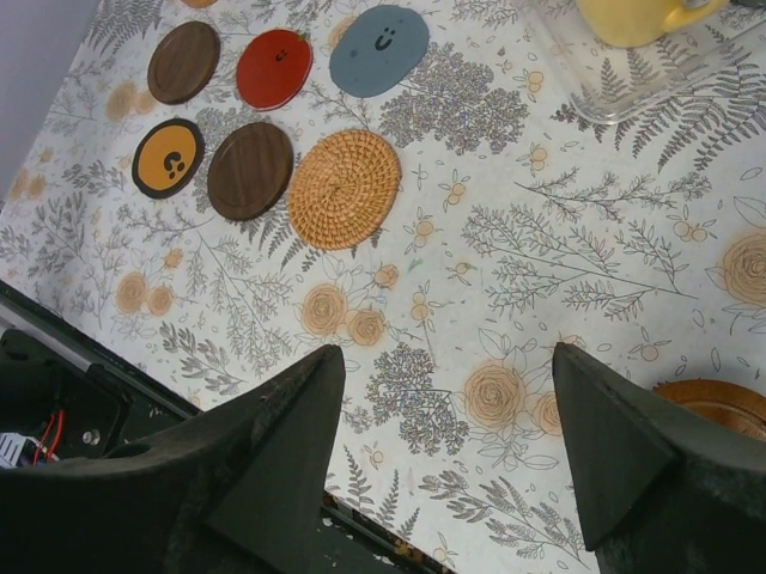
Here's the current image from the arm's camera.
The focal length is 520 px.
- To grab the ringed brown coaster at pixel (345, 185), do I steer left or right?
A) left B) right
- A
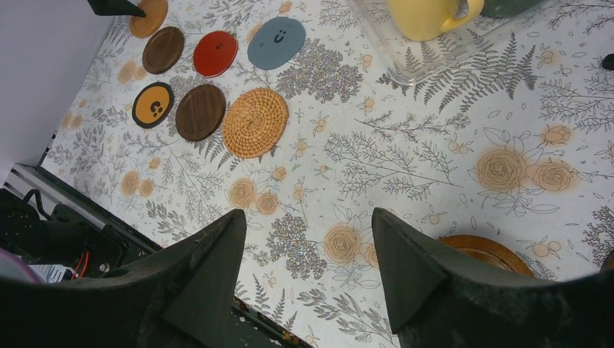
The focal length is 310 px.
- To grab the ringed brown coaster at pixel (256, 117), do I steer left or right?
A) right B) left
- B
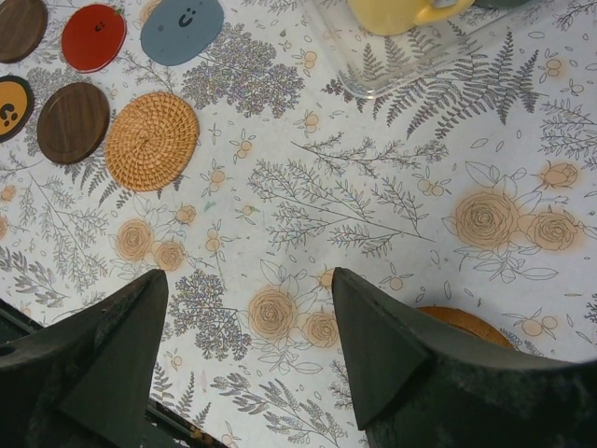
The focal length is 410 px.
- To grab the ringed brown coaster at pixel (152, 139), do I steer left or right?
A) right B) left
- B
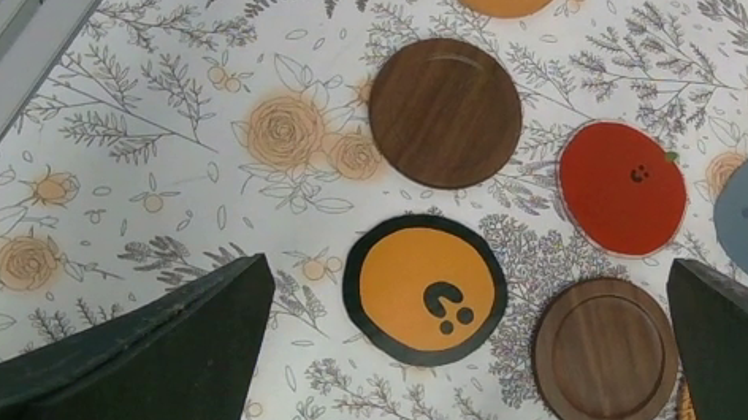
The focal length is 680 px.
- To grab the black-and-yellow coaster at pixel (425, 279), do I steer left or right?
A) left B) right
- A
